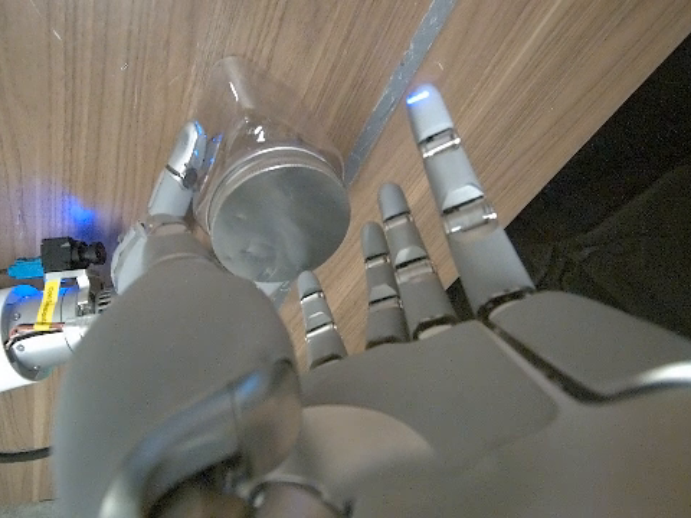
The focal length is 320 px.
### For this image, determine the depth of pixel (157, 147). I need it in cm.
Roughly 24.1 cm.

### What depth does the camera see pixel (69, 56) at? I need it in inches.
7.6 in.

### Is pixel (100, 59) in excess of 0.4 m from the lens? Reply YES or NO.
NO

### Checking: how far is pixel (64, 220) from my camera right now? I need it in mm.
It's about 248 mm away.

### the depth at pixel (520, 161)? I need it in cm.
About 36.8 cm.

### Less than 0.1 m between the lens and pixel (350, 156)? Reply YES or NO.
NO

